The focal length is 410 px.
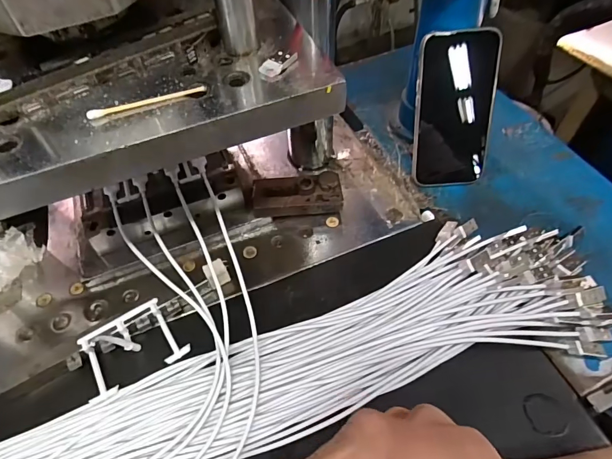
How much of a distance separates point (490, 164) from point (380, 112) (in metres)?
0.146

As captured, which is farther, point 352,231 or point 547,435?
point 352,231

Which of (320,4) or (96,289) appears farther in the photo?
(96,289)

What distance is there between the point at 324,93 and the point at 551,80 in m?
1.432

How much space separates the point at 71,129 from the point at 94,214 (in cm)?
16.2

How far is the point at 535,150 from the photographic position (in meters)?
0.469

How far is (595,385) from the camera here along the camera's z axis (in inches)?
12.42

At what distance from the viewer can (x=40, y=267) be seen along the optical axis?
396 mm

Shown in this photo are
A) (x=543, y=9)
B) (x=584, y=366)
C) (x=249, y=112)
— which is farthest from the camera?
(x=543, y=9)

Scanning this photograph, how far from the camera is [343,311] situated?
1.149 ft

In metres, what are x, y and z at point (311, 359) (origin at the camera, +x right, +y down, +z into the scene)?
(0.004, 0.102, 0.319)

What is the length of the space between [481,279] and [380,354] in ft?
0.357

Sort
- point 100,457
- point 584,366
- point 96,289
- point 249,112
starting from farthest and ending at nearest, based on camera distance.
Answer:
point 96,289 → point 584,366 → point 100,457 → point 249,112

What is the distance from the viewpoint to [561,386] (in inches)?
12.39

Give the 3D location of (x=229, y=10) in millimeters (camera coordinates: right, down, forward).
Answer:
(-47, -135, 249)

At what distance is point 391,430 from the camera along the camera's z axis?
0.135 metres

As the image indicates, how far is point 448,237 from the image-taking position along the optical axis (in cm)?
39.1

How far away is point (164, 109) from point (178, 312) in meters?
0.190

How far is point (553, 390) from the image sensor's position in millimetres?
312

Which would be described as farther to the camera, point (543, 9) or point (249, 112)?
point (543, 9)

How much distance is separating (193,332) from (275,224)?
0.134m

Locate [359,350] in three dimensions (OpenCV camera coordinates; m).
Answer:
(0.042, 0.095, 0.322)

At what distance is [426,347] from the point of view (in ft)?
1.070
